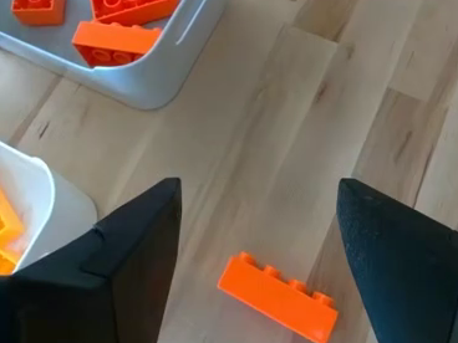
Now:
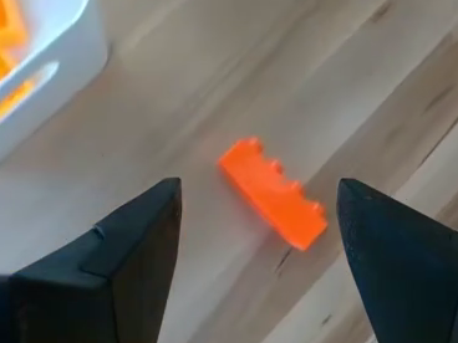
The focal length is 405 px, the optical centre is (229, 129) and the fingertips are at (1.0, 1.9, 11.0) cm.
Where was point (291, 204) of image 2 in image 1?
[297, 304]
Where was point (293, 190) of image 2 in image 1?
[295, 291]
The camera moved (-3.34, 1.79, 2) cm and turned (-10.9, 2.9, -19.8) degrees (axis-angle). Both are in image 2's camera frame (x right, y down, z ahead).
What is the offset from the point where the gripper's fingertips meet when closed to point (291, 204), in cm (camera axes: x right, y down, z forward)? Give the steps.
In image 1: (297, 304)
Lens distortion: small
Corrected for the turn = (297, 304) rotated by (10.9, -2.9, 19.8) degrees = (227, 228)
Shift in x = 227 - 291 = -64 px
Pixels from centre = 227 - 229 = -2 px
Depth = (focal length × move right - pixels from centre × move ahead) / shift = (405 × (-3.34) - (-2) × 2) / (-64) = (-1352.7 - (-4)) / (-64) = -1348.7 / (-64) = 21.1 cm
Right of the camera = (x - centre x) × depth / focal length = (291 - 229) × 21.1 / 405 = 3.2 cm
Down from the camera = (y - centre y) × depth / focal length = (204 - 129) × 21.1 / 405 = 3.9 cm
Offset = (right, down, depth) - fingertips = (3.2, 3.9, 21.1) - (1.0, 1.9, 11.0) = (2.2, 2.0, 10.1) cm
Between the fingers? no
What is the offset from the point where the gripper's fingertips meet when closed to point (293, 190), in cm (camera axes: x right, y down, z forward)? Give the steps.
In image 1: (295, 291)
Lens distortion: small
Corrected for the turn = (295, 291) rotated by (10.9, -2.9, 19.8) degrees = (229, 216)
Shift in x = 229 - 293 = -64 px
Pixels from centre = 229 - 229 = 0 px
Depth = (focal length × move right - pixels from centre × move ahead) / shift = (405 × (-3.34) - 0 × 2) / (-64) = (-1352.7 - 0) / (-64) = -1352.7 / (-64) = 21.1 cm
Right of the camera = (x - centre x) × depth / focal length = (293 - 229) × 21.1 / 405 = 3.3 cm
Down from the camera = (y - centre y) × depth / focal length = (190 - 129) × 21.1 / 405 = 3.2 cm
Offset = (right, down, depth) - fingertips = (3.3, 3.2, 21.1) - (1.0, 1.9, 11.0) = (2.3, 1.3, 10.1) cm
Between the fingers? no
